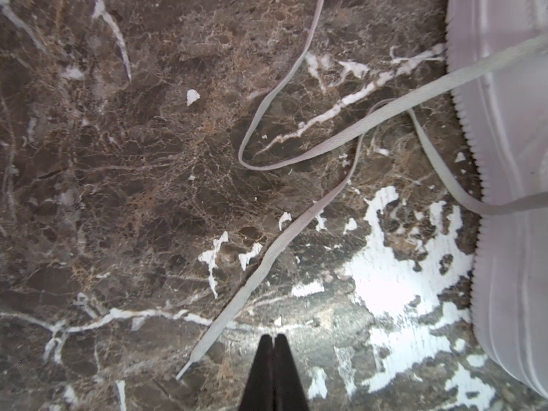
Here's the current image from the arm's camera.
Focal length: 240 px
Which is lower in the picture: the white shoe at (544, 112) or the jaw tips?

the jaw tips

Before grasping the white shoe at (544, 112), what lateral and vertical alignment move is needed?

right by 133 mm / up by 74 mm

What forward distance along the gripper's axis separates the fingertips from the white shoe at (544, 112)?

61 mm

